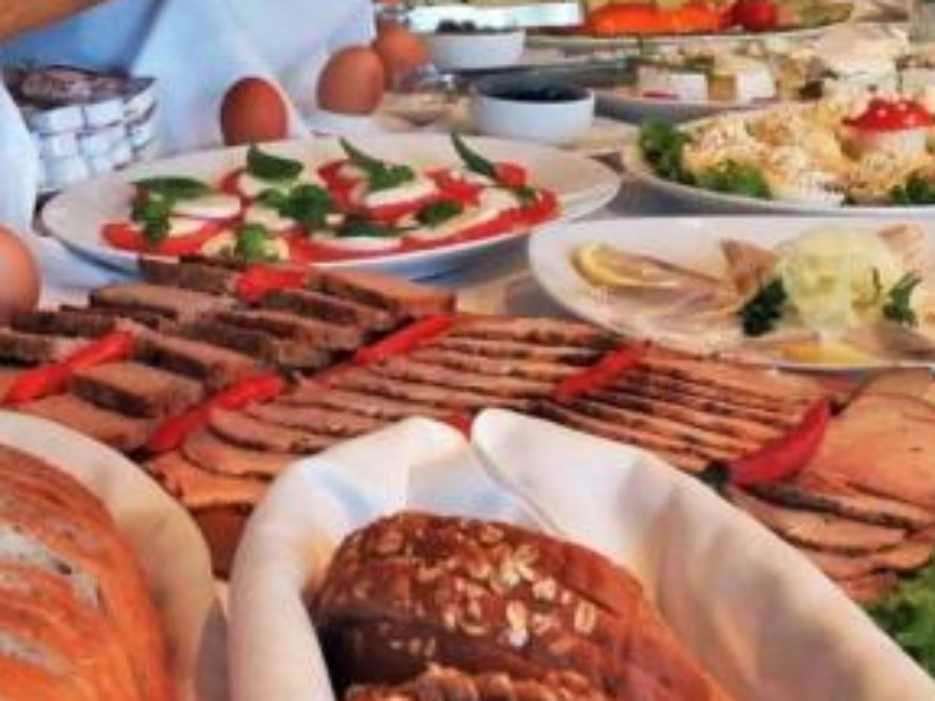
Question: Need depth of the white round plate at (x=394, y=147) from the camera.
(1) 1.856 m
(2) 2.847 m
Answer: 1

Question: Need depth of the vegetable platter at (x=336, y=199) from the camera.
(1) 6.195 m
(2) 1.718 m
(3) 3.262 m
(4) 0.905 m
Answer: 2

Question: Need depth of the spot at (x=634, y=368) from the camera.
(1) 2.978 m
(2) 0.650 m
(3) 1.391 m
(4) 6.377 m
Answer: 3

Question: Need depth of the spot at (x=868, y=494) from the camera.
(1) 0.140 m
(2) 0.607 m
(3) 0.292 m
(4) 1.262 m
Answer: 4

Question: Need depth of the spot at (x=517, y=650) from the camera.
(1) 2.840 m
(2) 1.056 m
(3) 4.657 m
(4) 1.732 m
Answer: 2

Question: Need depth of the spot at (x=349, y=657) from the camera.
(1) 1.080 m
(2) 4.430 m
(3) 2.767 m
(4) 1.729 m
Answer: 1

